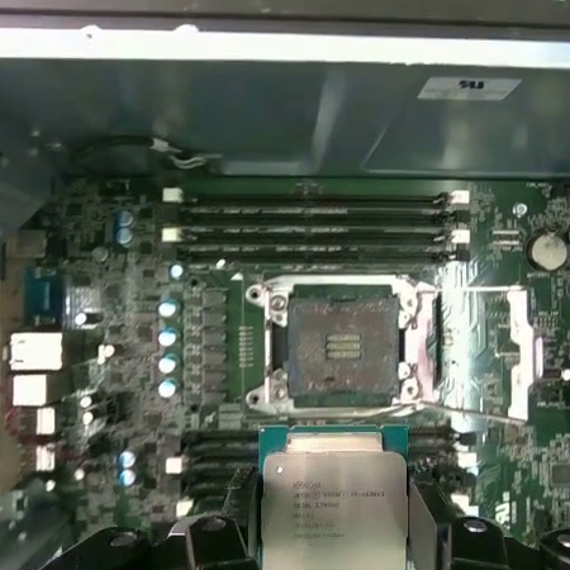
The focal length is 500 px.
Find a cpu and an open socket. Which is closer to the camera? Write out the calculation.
Cpu: pixel (333, 511), depth ~ 14.8 cm
Open socket: pixel (341, 346), depth ~ 27.0 cm
Compare the depths: 14.8 < 27.0
Answer: cpu
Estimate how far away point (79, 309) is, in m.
0.27
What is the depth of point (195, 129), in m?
0.21
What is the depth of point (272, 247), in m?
0.27
